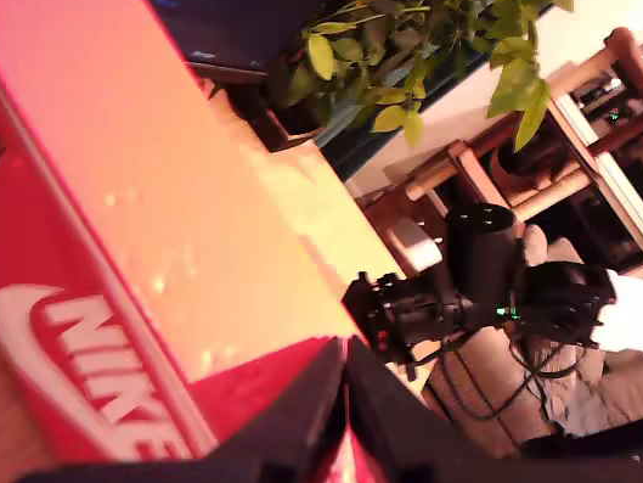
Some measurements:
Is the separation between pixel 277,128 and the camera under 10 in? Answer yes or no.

No.

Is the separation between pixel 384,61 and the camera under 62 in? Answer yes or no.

Yes.

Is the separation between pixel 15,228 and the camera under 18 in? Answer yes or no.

Yes.

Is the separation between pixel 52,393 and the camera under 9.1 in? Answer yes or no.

No.

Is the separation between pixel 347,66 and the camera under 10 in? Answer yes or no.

No.

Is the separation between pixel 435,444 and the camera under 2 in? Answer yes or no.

No.

